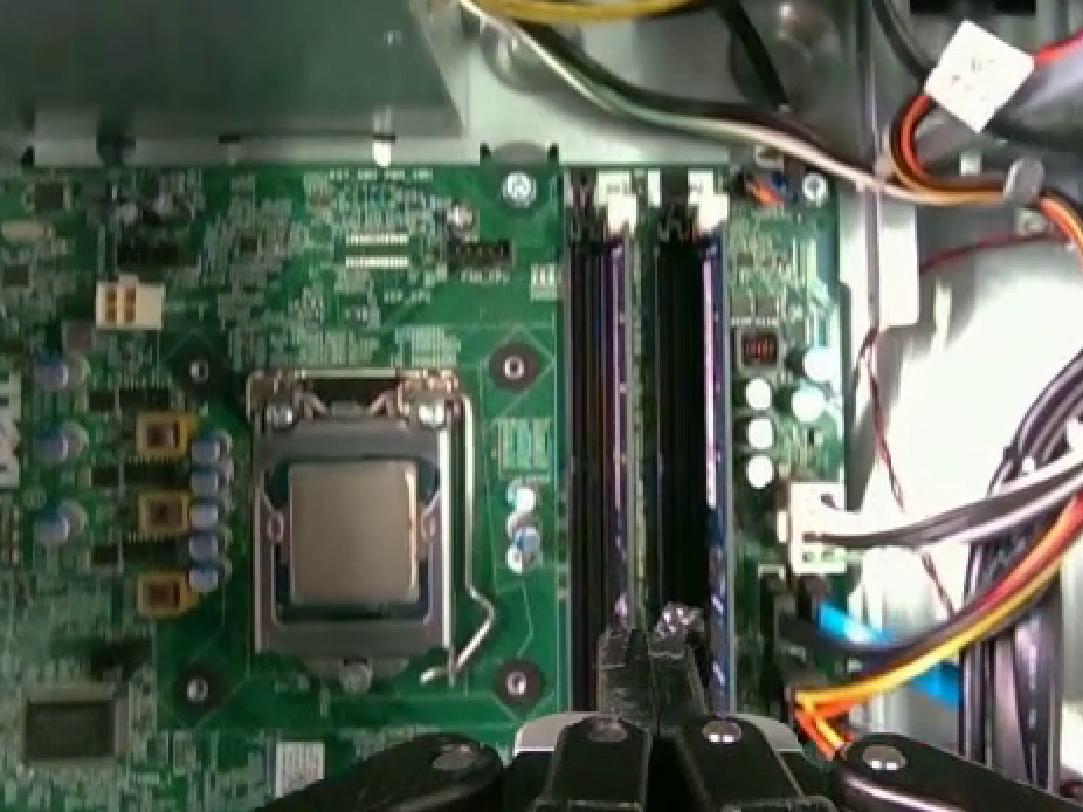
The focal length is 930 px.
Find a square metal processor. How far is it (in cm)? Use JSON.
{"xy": [354, 515], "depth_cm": 21.6}
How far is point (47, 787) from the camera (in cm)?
21.5
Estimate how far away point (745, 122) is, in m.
0.226
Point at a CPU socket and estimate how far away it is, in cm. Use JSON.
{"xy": [361, 455], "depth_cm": 21.8}
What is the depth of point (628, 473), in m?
0.221
